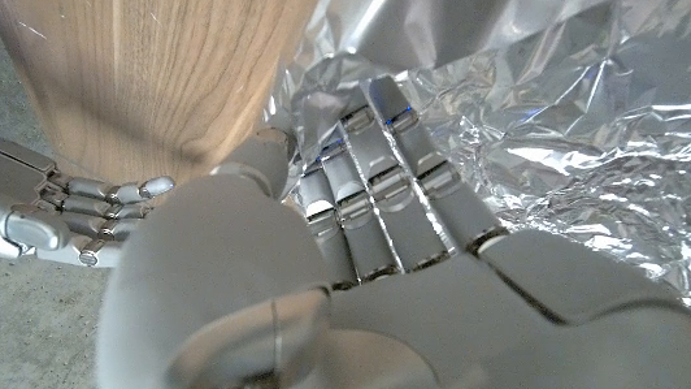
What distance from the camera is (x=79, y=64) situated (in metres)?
0.259

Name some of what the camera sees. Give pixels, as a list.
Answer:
- foil [572, 129]

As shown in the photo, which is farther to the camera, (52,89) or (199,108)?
(52,89)

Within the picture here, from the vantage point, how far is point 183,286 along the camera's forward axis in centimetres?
4.4

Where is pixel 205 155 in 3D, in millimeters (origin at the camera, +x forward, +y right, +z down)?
(320, -158, -40)

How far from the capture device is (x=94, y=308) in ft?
2.007

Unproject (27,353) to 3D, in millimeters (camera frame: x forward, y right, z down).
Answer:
(540, -635, 291)

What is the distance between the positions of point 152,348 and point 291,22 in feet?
0.573

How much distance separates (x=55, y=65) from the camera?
0.891 feet

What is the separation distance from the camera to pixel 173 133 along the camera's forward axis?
0.305 meters

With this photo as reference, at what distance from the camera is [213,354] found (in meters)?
0.041

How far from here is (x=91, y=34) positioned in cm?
22.6

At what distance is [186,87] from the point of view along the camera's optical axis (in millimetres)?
242

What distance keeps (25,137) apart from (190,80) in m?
0.695

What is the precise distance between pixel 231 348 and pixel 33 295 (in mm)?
836

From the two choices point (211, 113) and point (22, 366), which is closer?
point (211, 113)

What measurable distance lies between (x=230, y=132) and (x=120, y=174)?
1.004 feet

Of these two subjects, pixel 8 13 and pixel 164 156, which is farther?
pixel 164 156
